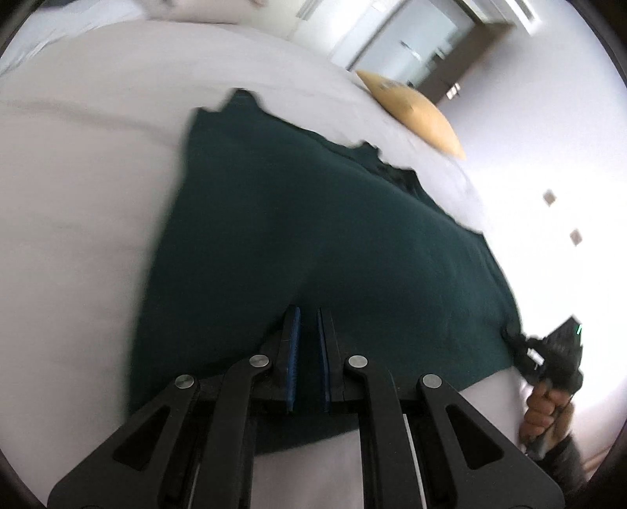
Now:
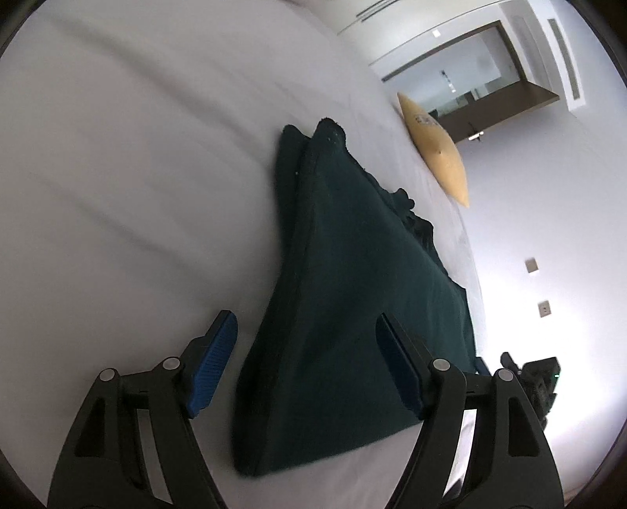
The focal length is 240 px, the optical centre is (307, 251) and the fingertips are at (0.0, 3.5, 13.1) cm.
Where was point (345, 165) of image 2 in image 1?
[259, 122]
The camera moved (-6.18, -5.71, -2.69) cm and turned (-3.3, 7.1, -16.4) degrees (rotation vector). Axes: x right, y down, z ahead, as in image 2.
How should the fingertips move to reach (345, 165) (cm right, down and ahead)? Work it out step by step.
Match in image 1: (259, 122)
Lens distortion: too large to triangulate
Estimated depth ≈ 20.5 cm
Right of the camera ≈ 3.4 cm
Down from the camera ≈ -7.7 cm
Offset = (right, down, depth) - fingertips = (3.4, -7.7, 20.5) - (0.0, 3.5, 13.1) = (3.4, -11.2, 7.4) cm
Is that point where the fingertips would close? no
